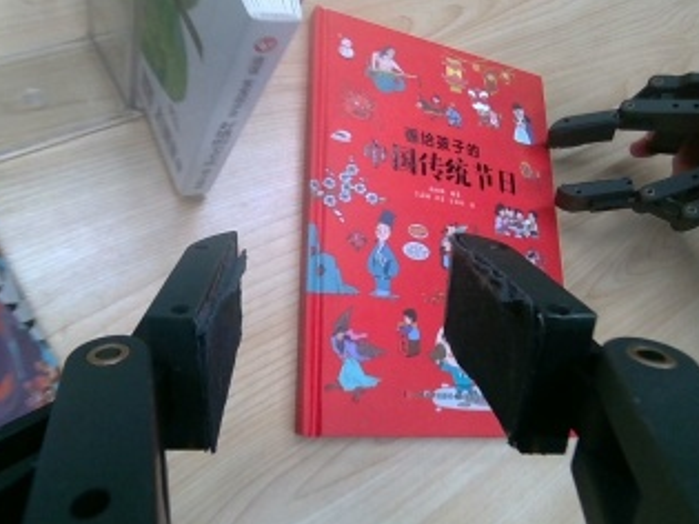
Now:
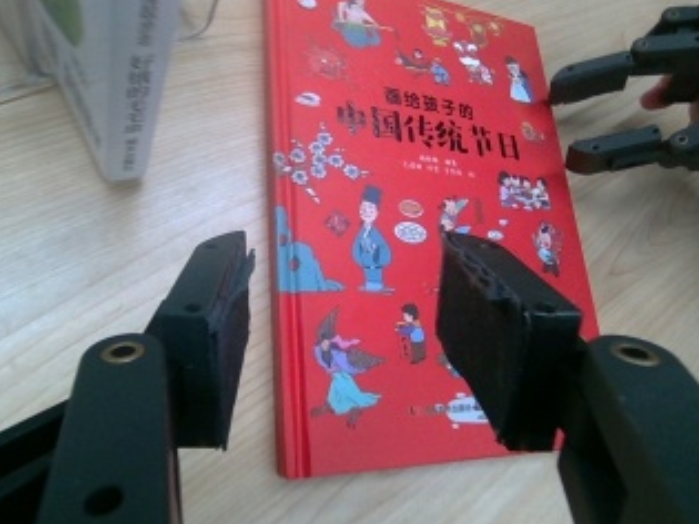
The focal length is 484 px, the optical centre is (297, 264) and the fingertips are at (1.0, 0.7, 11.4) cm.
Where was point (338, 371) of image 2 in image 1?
[348, 358]
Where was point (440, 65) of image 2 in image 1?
[454, 109]
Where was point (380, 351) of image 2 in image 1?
[383, 345]
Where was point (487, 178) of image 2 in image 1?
[485, 209]
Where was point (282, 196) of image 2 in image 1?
[315, 215]
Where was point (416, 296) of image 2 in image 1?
[416, 303]
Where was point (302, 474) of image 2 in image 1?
[315, 433]
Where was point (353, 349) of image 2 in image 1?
[362, 341]
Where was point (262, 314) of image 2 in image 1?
[291, 308]
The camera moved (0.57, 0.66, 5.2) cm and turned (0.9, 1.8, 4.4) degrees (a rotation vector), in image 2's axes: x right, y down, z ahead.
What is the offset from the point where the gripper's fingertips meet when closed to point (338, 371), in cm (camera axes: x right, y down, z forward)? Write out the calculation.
Same point in image 1: (348, 358)
Lens distortion: small
With the camera's turn undone = (348, 358) rotated by (-0.9, -1.8, -4.4) degrees = (340, 362)
Parallax in y = 362 − 371 = -9 px, too small to triangulate
Estimated depth ≈ 19.2 cm
Right of the camera = (x − centre x) × depth ÷ focal length = (338 − 297) × 19.2 ÷ 484 = 1.6 cm
Down from the camera = (y − centre y) × depth ÷ focal length = (371 − 264) × 19.2 ÷ 484 = 4.2 cm
Offset = (right, down, depth) − fingertips = (1.6, 4.2, 19.2) − (1.0, 0.7, 11.4) = (0.6, 3.5, 7.8) cm
Would the fingertips close on that exact spot? no
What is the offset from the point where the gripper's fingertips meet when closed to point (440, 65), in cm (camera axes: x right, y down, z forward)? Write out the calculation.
Same point in image 1: (454, 109)
Lens distortion: small
With the camera's turn undone = (454, 109) rotated by (-0.9, -1.8, -4.4) degrees = (425, 108)
Parallax in y = 108 − 65 = 43 px
Pixels from centre = 108 − 264 = -156 px
Depth = (focal length × move down − pixels from centre × move ahead) ÷ parallax = (484 × 0.66 − (-156) × 5.2) ÷ 43 = (319.44 − (-811.2)) ÷ 43 = 1130.64 ÷ 43 = 26.3 cm
Right of the camera = (x − centre x) × depth ÷ focal length = (440 − 297) × 26.3 ÷ 484 = 7.8 cm
Down from the camera = (y − centre y) × depth ÷ focal length = (65 − 264) × 26.3 ÷ 484 = -10.8 cm
Offset = (right, down, depth) − fingertips = (7.8, -10.8, 26.3) − (1.0, 0.7, 11.4) = (6.8, -11.5, 14.9) cm
Would the fingertips close on that exact spot? no
